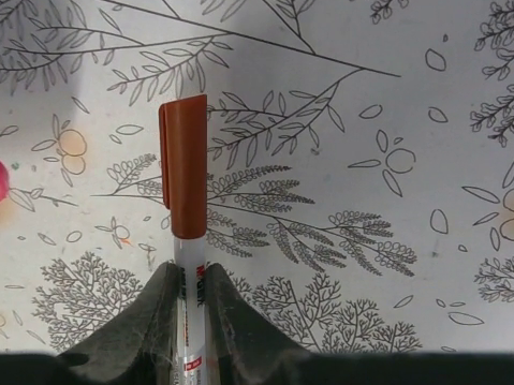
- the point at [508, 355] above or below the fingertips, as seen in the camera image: Below.
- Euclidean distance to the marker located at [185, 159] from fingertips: 4.0 cm.
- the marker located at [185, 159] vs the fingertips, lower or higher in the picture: Higher.
